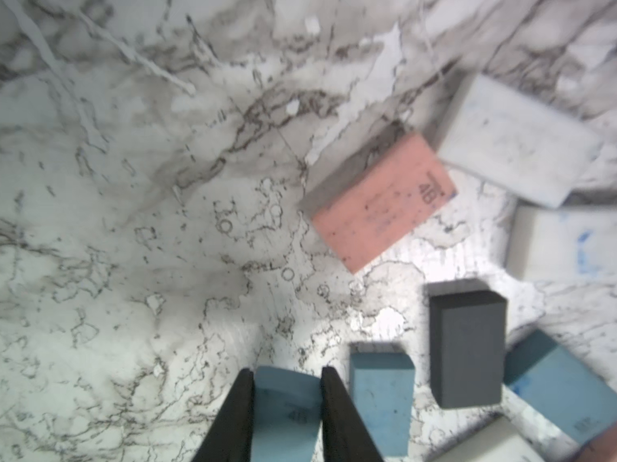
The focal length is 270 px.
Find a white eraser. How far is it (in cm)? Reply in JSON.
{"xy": [503, 137], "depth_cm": 8.2}
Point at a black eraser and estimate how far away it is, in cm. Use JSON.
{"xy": [465, 316], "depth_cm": 9.9}
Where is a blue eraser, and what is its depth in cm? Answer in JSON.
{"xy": [546, 376], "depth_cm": 10.3}
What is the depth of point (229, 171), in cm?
9.6
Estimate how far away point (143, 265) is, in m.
0.108
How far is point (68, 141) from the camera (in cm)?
9.6
